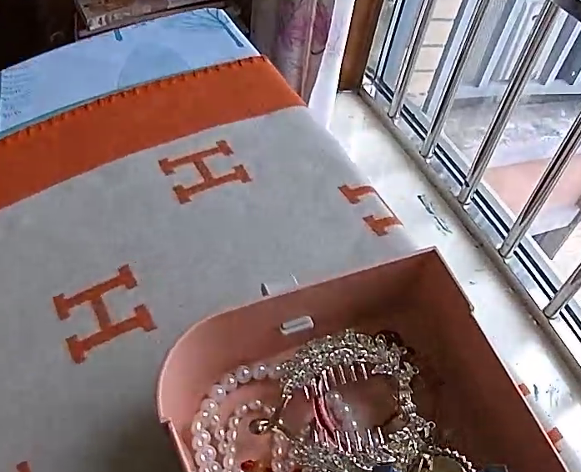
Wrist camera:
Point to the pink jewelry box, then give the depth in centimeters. (x=398, y=287), 22.5 centimeters
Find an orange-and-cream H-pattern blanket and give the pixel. (x=15, y=307)
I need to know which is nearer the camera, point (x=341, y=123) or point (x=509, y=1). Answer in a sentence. Comparing point (x=341, y=123) and point (x=509, y=1), the smaller distance from the camera belongs to point (x=509, y=1).
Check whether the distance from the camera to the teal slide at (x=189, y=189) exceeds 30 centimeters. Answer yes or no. I can't tell, because I don't see any teal slide.
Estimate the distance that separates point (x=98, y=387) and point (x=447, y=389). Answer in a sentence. The direct distance between point (x=98, y=387) and point (x=447, y=389) works out to 16.4 centimeters.
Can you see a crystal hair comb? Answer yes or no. yes
